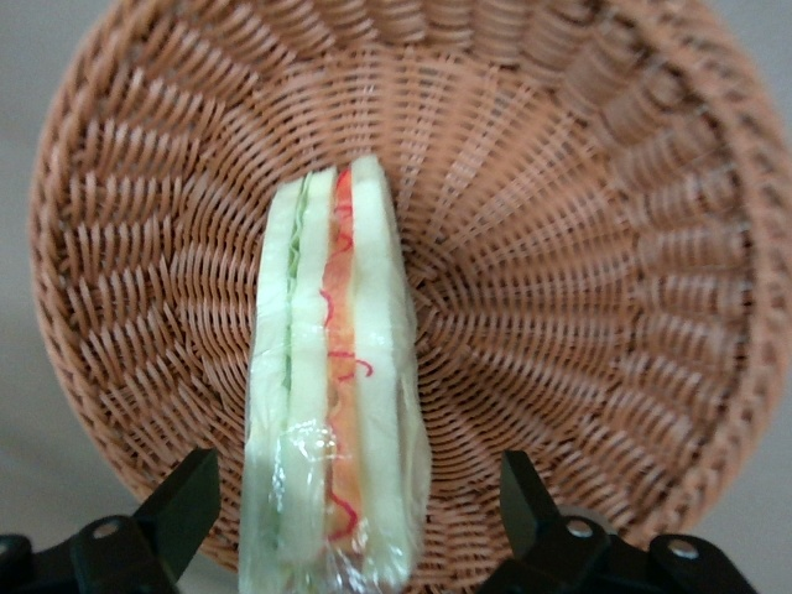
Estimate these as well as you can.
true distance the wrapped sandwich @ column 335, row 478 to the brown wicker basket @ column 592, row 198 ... 6 inches.
